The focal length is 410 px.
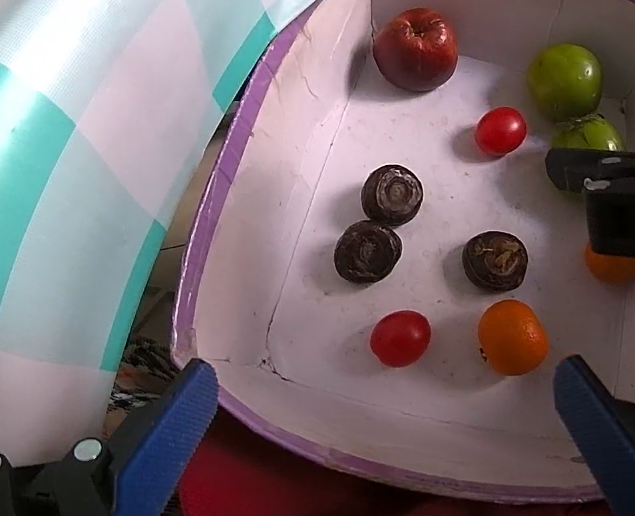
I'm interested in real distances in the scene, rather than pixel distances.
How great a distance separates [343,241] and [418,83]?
132 mm

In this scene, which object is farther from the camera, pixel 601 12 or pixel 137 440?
pixel 601 12

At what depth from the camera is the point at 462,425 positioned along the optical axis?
21.5cm

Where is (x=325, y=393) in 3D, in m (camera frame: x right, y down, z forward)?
(0.003, 0.079, 0.233)

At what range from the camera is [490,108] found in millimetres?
273

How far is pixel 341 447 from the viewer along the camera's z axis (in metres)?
0.131

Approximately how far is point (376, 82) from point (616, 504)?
12.01 inches

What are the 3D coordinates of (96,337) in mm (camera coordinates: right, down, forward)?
(-66, 23, 108)

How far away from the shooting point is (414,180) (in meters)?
0.246

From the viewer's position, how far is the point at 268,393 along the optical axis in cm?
17.8

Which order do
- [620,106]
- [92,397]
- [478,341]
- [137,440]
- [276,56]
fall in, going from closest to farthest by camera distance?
1. [137,440]
2. [92,397]
3. [276,56]
4. [478,341]
5. [620,106]

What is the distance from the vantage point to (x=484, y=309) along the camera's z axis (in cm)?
23.1

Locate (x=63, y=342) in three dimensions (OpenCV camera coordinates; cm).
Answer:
(-6.9, 2.2, 9.3)

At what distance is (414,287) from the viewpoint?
0.797 feet

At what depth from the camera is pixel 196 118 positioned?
138 millimetres

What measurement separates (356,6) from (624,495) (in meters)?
0.300

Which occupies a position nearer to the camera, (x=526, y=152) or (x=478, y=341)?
(x=478, y=341)

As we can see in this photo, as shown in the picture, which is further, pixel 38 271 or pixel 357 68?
pixel 357 68

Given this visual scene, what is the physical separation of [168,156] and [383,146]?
18.2 cm

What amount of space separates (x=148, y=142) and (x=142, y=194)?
0.052ft

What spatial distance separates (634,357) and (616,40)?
0.229 metres

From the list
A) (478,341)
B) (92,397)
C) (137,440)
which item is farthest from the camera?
(478,341)

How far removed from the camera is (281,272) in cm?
24.8
